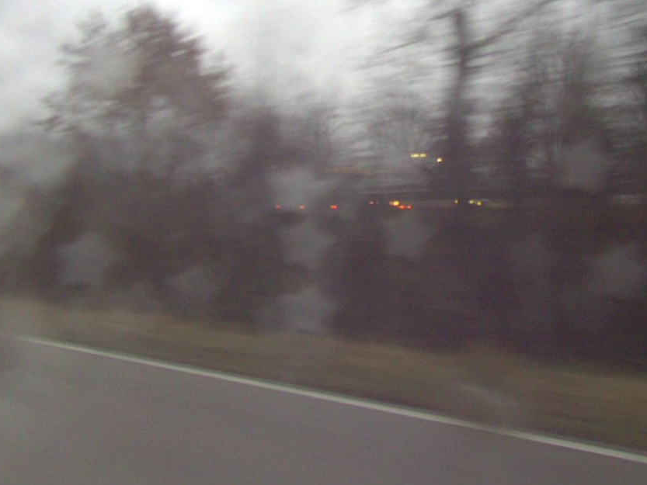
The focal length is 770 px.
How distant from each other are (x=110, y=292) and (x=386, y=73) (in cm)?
771

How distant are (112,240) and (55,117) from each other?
171 inches

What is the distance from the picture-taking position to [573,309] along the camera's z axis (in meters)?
9.70

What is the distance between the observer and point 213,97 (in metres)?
16.7

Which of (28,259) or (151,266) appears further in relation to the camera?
(28,259)

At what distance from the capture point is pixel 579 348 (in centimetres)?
969

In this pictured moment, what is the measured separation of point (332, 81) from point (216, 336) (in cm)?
941

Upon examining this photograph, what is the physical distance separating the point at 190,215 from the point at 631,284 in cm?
998

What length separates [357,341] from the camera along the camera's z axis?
12.3 meters

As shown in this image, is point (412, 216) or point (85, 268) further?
point (85, 268)

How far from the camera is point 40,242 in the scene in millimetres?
19926

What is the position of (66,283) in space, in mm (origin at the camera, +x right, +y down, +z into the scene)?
(-6100, 942, 18726)

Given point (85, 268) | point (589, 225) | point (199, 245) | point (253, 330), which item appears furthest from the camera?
point (85, 268)

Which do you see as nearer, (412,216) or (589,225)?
(589,225)

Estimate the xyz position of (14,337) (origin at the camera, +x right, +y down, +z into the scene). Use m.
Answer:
(-4.23, 1.26, 10.86)

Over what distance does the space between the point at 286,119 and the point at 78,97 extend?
646 cm

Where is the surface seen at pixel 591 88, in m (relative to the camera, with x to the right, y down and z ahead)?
(3.70, -2.06, 10.48)

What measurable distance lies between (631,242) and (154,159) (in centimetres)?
1293

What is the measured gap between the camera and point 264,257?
16.0m

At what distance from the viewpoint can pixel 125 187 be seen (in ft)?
61.8

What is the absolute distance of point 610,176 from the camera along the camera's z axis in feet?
30.6

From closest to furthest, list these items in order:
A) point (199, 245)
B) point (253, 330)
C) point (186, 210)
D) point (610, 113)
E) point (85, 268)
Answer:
point (610, 113) → point (253, 330) → point (199, 245) → point (186, 210) → point (85, 268)

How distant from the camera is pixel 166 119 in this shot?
17450 mm
